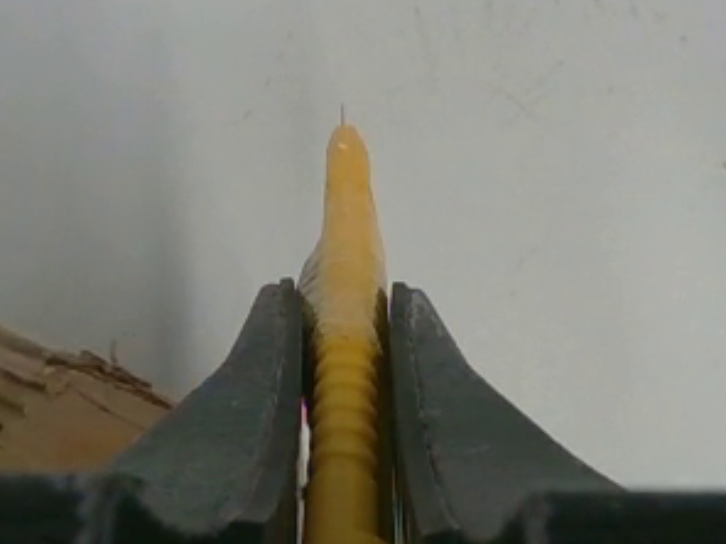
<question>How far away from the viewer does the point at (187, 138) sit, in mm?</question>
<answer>The camera is separated from the point at (187, 138) by 455mm.</answer>
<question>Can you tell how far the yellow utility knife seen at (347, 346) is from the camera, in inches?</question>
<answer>The camera sees the yellow utility knife seen at (347, 346) at a depth of 4.9in.</answer>
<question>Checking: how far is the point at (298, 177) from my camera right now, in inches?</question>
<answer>Looking through the camera, the point at (298, 177) is about 17.8in away.</answer>
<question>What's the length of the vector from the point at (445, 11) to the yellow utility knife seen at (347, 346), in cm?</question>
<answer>The real-world distance between the point at (445, 11) and the yellow utility knife seen at (347, 346) is approximately 38.1cm.</answer>
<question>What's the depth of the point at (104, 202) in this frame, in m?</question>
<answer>The estimated depth of the point at (104, 202) from the camera is 0.446m.</answer>
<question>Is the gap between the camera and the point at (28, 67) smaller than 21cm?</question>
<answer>no</answer>
